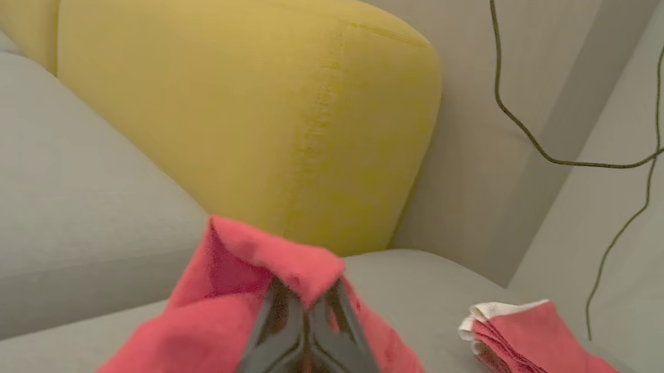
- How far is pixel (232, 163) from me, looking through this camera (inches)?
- 26.6 inches
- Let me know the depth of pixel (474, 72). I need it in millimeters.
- 758 millimeters
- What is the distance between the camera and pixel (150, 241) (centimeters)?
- 53.4 centimeters
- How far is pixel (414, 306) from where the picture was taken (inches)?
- 19.5 inches
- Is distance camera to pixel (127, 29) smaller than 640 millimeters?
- No
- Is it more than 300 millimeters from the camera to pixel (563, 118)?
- Yes
